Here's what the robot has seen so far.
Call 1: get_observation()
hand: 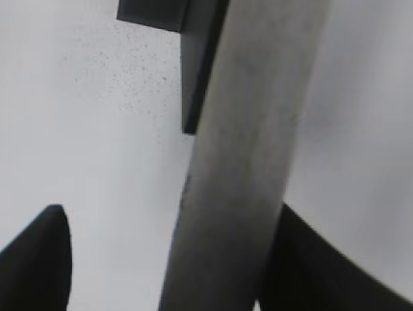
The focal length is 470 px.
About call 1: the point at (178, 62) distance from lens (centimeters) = 22.5
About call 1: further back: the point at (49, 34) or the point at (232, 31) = point at (49, 34)
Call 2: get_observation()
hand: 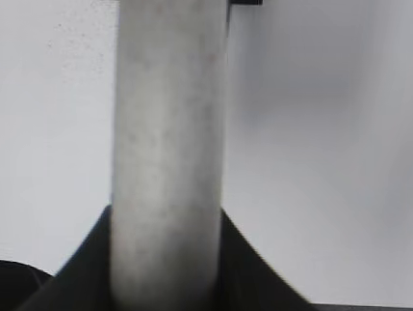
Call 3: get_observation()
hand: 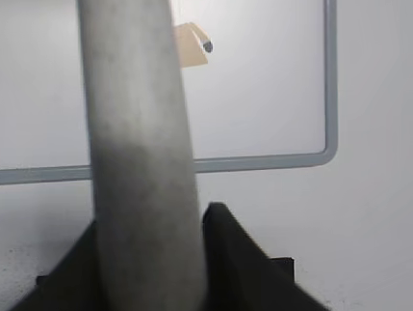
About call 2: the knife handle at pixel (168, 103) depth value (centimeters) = 7.7
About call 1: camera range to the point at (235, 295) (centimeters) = 9.2
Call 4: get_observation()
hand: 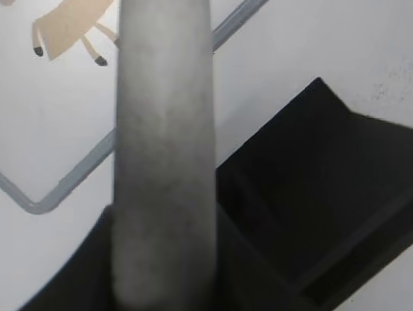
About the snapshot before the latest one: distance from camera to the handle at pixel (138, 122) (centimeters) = 7.9
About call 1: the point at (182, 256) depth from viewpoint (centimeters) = 9.2
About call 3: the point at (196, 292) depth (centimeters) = 8.3
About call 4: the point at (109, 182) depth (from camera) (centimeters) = 31.4
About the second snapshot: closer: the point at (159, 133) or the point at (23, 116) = point at (159, 133)
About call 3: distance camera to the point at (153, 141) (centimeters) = 7.9
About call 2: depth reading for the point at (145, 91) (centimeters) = 7.7
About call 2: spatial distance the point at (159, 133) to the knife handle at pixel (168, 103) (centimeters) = 0.5
